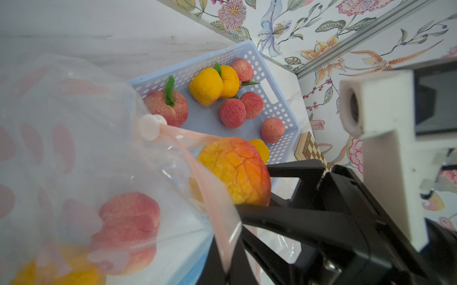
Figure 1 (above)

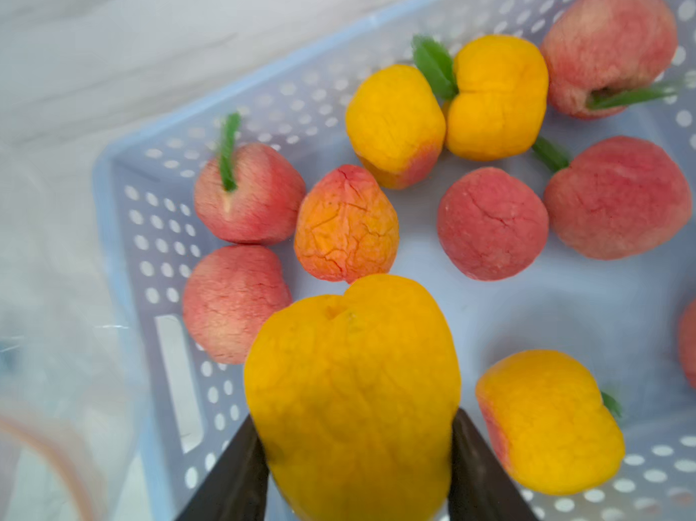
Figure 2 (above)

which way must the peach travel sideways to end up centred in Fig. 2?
left
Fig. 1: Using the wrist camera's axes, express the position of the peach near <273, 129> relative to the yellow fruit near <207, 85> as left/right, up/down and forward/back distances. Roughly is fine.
right by 15 cm; down by 7 cm; forward by 12 cm
